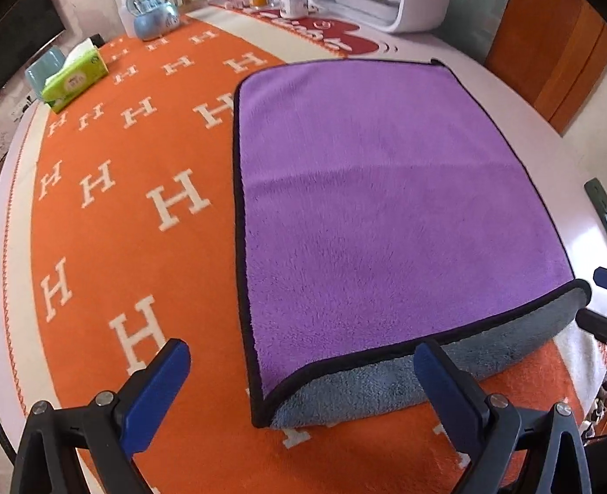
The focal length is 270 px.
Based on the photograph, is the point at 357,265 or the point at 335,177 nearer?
the point at 357,265

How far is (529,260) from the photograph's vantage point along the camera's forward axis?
0.166 metres

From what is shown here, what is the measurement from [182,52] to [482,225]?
471mm

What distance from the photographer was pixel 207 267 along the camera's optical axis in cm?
17.3

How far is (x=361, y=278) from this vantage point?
16.4cm

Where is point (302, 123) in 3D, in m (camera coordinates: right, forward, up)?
(-0.001, 0.219, 0.108)

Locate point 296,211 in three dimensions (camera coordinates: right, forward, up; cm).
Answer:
(-0.4, 18.3, 2.4)

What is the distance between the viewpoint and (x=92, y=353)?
146mm

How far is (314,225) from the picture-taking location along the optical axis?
0.179 m

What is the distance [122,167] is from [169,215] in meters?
0.099

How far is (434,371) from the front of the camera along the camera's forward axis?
8.9 cm

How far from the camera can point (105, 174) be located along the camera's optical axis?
21.6 centimetres

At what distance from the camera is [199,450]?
0.404 feet

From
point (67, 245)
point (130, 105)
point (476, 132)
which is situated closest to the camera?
point (67, 245)

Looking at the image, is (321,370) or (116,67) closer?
(321,370)

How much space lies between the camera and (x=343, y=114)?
0.739 feet

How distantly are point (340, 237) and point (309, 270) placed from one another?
3.0cm

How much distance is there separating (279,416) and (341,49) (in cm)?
40.9

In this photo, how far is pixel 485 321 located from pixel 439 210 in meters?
0.087

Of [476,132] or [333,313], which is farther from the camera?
[476,132]

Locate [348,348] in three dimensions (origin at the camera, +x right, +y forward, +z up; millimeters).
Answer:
(26, 146, -58)

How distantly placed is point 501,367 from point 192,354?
0.664 feet

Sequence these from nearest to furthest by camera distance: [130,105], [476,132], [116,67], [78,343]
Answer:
1. [78,343]
2. [476,132]
3. [130,105]
4. [116,67]
